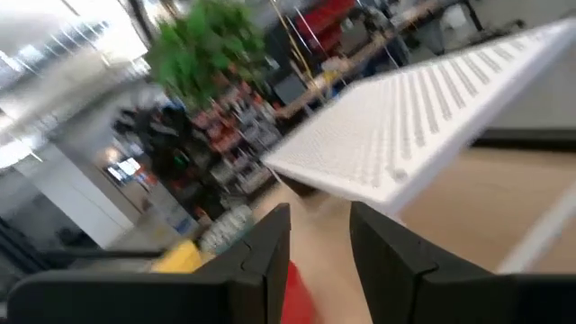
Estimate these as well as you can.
Which has the larger distance to the camera, point (337, 270) or point (364, 305)?
a. point (337, 270)
b. point (364, 305)
Answer:
a
what is distance of point (463, 110) to the camera
a. 25.4in
b. 14.7in
c. 8.5in
Answer:
c
Which is farther away in this picture, point (427, 94) or point (4, 163)?
a. point (427, 94)
b. point (4, 163)
Answer:
b
